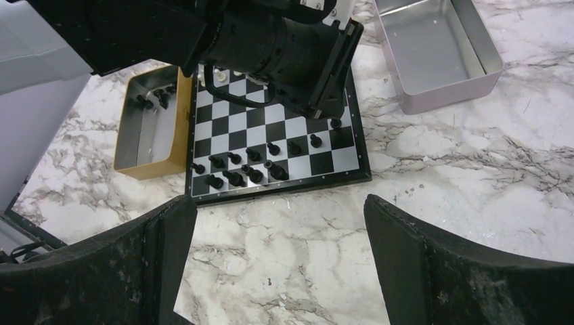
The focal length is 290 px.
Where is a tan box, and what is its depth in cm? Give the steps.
Location: (145, 132)
Edges: (148, 178), (158, 68)
Apparent span = √((158 − 148)² + (178 − 68)²) = 110 px
Physical span ≈ 20.4 cm
Distance = focal length × physical span / apparent span = 290 × 20.4 / 110 = 53.8 cm
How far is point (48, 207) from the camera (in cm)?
56.9
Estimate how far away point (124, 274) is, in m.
0.09
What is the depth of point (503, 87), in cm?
37.7
